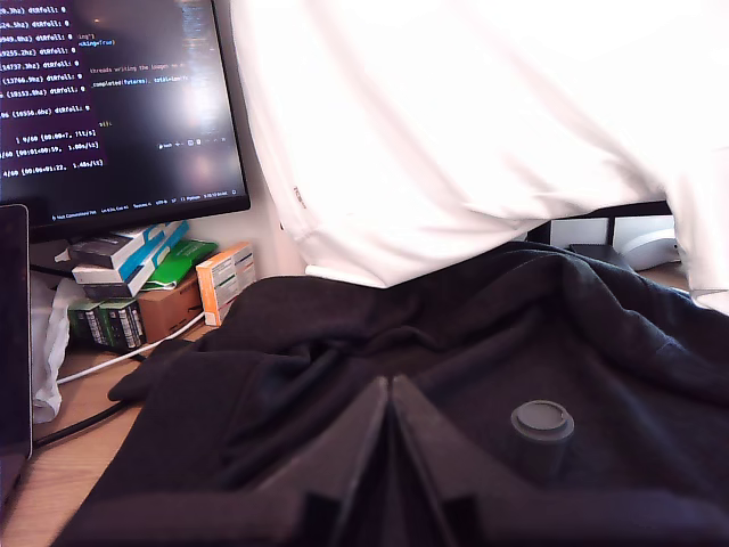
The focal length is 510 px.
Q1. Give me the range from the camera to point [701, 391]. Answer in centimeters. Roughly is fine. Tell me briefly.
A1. From where the picture was taken, point [701, 391] is about 36cm away.

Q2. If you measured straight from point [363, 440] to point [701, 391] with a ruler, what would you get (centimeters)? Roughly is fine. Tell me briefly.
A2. As the crow flies, point [363, 440] to point [701, 391] is 36cm.

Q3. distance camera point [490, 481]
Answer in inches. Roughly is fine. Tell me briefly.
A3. In this image, the depth of point [490, 481] is roughly 3in.

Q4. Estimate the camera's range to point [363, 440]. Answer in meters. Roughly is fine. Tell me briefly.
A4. In this image, the depth of point [363, 440] is roughly 0.10m.

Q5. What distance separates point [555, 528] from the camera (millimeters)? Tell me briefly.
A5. Point [555, 528] lies at roughly 52mm from the camera.

